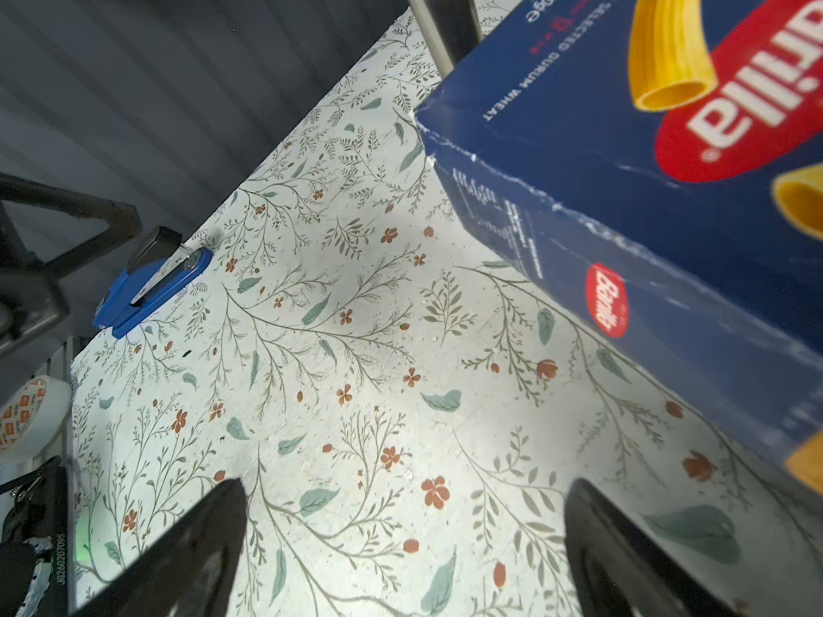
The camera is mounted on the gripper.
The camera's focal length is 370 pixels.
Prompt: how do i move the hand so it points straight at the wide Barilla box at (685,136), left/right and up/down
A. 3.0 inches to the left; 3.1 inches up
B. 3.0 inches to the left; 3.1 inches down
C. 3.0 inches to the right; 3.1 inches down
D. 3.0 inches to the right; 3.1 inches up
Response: D.

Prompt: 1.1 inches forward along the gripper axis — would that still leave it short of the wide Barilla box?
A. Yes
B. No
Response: A.

